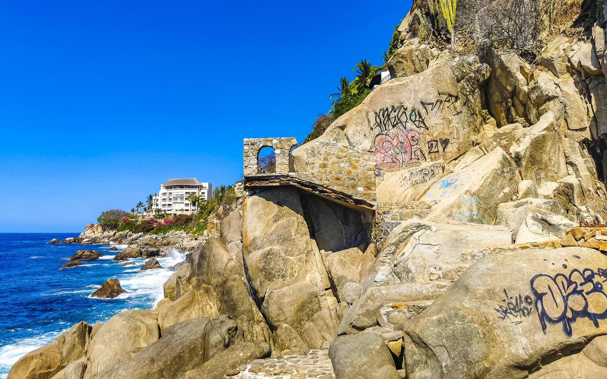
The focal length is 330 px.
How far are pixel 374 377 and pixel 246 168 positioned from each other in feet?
28.2

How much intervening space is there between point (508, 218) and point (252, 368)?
7.41m

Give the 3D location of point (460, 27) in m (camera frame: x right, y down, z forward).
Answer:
(8.97, -9.29, 18.87)

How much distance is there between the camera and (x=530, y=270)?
4601mm

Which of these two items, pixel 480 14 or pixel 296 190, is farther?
pixel 480 14

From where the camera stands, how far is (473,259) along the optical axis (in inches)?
256

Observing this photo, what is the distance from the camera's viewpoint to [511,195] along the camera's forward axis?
10.2m

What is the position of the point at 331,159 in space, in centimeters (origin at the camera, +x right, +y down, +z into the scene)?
(94, -104, 1125)

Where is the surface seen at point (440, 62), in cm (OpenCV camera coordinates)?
(658, -608, 1584)

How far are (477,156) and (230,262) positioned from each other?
10.5 metres

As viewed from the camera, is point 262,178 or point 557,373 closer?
point 557,373

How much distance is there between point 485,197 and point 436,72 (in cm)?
739

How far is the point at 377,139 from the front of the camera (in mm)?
14954

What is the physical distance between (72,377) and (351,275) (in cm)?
885

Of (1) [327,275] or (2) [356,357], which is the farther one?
(1) [327,275]

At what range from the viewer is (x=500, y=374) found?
4188 mm

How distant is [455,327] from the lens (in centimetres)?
450

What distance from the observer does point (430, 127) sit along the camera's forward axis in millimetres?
14723

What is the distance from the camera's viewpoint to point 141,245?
188ft

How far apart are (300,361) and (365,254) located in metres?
4.72

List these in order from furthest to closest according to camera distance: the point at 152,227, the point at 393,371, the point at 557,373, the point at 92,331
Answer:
1. the point at 152,227
2. the point at 92,331
3. the point at 393,371
4. the point at 557,373

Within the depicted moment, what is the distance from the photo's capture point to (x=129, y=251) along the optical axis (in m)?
46.0

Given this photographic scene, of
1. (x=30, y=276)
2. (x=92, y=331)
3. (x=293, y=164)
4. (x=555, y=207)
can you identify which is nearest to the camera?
(x=555, y=207)
